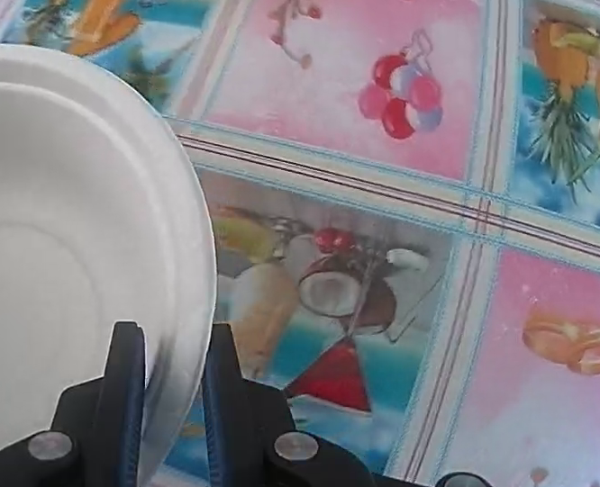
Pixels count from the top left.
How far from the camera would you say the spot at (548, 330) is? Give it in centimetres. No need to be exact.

21

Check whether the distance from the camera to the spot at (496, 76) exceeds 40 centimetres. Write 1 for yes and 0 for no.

0

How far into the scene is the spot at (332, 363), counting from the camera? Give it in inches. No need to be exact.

8

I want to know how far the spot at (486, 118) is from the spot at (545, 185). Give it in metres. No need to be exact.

0.04

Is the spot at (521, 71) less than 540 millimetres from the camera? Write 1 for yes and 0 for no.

1

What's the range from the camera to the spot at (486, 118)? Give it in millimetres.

237

